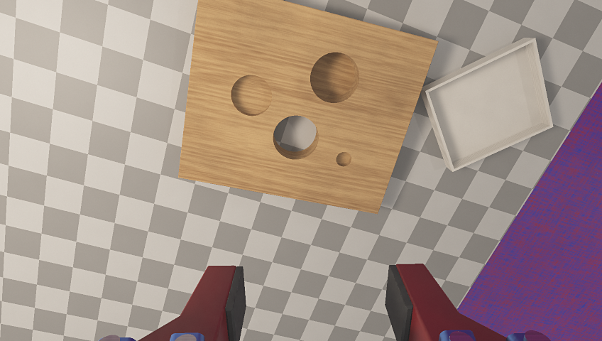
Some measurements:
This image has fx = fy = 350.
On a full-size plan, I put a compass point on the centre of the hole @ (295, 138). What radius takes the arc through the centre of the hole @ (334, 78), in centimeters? 6.7 cm
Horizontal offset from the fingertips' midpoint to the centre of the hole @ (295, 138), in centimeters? 2.9 cm
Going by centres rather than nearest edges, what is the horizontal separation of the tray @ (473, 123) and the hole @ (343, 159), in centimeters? 15.5 cm
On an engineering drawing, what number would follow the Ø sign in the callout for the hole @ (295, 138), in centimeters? 4.5 cm
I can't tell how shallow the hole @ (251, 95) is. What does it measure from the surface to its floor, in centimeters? 0.8 cm
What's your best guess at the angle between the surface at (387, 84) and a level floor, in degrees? 0°
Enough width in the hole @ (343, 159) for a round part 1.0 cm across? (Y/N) Y
